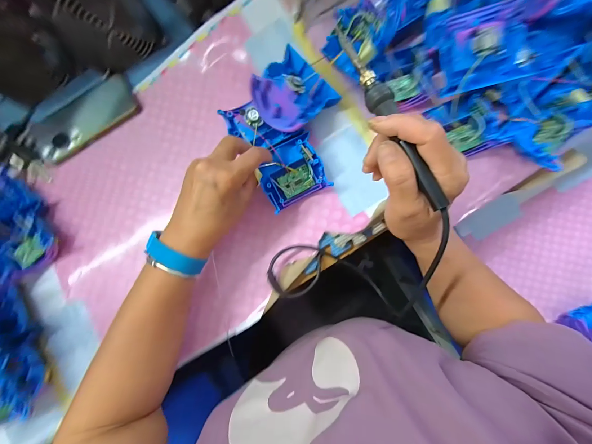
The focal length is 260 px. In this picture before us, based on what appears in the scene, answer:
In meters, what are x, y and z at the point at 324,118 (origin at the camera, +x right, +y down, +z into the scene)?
(0.039, -0.146, 0.362)

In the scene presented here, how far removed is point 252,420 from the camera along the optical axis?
25.9cm

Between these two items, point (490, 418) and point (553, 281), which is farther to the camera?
point (553, 281)

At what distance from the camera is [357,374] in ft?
0.814

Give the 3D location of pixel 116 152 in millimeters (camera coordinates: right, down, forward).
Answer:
(-277, -106, 398)

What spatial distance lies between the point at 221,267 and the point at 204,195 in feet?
0.431

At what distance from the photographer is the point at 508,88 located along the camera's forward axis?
12.62 inches

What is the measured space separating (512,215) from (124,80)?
2.437ft

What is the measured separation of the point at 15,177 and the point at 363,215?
0.516m

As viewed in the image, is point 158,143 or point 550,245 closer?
point 158,143

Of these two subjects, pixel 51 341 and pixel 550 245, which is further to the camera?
pixel 550 245

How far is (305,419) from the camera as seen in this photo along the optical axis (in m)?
0.236

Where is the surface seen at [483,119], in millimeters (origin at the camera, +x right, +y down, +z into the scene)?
(228, -125, 315)

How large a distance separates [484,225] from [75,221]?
0.727 m

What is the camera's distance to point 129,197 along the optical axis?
0.387 metres

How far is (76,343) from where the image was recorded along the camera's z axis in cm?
36.0

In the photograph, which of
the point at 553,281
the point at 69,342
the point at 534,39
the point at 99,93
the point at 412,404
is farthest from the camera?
the point at 553,281

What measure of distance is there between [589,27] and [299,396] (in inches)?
20.72

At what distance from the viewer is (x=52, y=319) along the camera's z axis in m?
0.372

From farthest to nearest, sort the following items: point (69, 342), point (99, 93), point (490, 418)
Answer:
point (99, 93) → point (69, 342) → point (490, 418)

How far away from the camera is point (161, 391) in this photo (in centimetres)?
30.1

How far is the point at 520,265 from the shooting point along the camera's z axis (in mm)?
507
